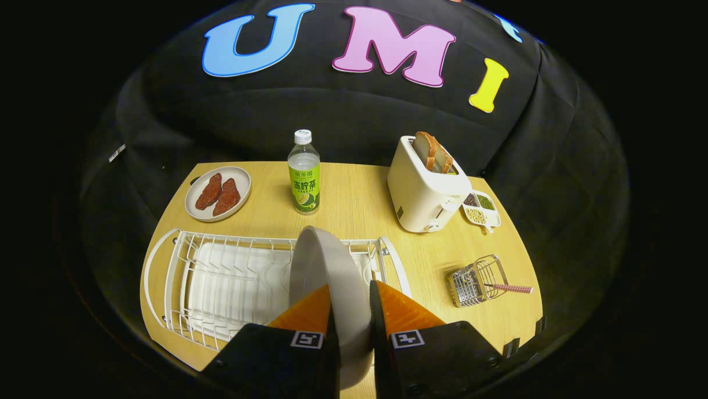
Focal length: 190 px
Prompt: Determine whether the surface at <288, 265> is positioned at a distance of less than 20 cm from the camera.
A. Yes
B. No
Response: B

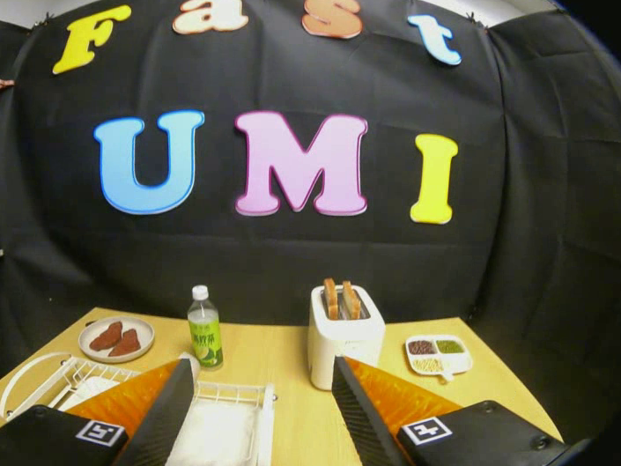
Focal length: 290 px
Prompt: Determine whether the rack at pixel <85, 375> is positioned at a distance of less than 20 cm from the camera.
A. Yes
B. No
Response: B

